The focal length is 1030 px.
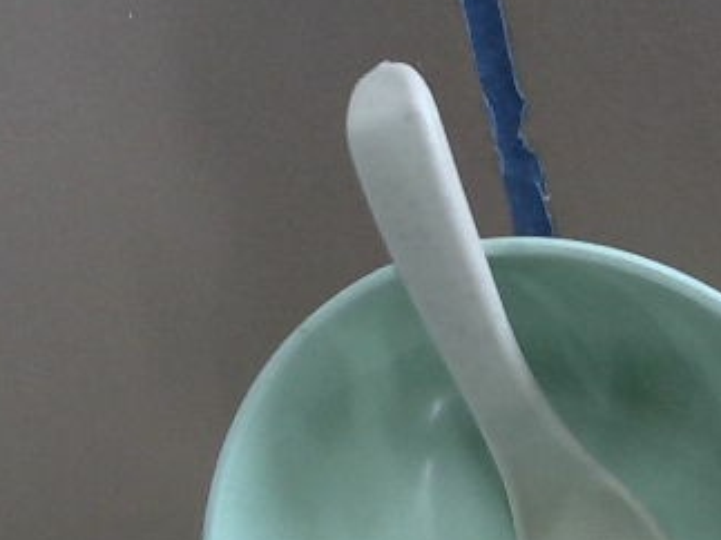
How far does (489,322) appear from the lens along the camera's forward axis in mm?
206

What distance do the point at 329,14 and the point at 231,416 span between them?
109 millimetres

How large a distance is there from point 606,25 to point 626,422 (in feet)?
0.29

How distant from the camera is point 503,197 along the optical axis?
0.24 meters

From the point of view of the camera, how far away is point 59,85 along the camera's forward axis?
302 mm

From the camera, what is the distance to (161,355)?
0.950 feet

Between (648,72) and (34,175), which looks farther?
(34,175)

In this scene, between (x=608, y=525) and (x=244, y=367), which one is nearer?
(x=608, y=525)

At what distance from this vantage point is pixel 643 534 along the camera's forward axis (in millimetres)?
216

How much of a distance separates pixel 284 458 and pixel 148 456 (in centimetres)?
8.9

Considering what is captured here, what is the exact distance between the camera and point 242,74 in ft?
0.90

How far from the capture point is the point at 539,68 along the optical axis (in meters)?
0.24

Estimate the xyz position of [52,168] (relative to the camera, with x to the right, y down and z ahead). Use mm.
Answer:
(-88, -29, 304)

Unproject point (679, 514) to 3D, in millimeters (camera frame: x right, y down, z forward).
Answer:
(67, 52, 214)

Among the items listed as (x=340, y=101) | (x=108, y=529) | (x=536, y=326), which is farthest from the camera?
(x=108, y=529)

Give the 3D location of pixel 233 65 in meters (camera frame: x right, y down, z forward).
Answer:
(-0.033, -0.054, 0.275)

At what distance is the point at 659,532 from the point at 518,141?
0.304 feet

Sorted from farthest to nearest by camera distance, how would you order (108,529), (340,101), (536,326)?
1. (108,529)
2. (340,101)
3. (536,326)

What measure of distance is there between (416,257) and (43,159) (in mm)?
150

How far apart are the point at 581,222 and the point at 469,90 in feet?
0.14

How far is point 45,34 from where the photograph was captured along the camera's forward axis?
0.30 meters

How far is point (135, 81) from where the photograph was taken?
29.0 cm

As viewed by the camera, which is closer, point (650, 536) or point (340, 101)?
point (650, 536)
